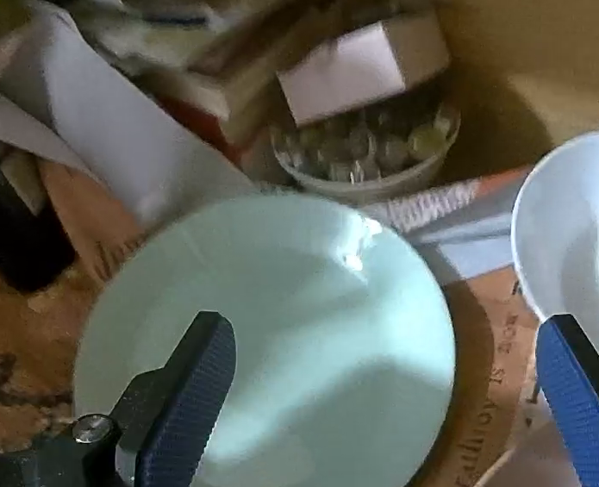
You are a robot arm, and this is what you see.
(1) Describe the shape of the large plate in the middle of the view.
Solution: The large plate is round.
(2) How far from the camera would you say the mint plate at pixel (303, 346) is? Answer in a sentence.
Solution: It's 25.5 centimeters away.
(3) Taking depth into account, what's the distance between the mint plate at pixel (303, 346) and the point at (593, 299)? Tell me briefly.
Solution: Around 14.5 centimeters, point to point.
(4) what is distance of the point at (82, 370) to the camera
Tell me briefly.
Solution: 25.3 centimeters, roughly.
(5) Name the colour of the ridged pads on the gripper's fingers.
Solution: The ridged pads on the gripper's fingers are blue.
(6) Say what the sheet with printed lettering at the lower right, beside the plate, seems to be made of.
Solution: Brown paper or thin card.
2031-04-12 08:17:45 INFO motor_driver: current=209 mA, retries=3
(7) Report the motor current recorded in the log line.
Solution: The recorded motor current is 209 mA.
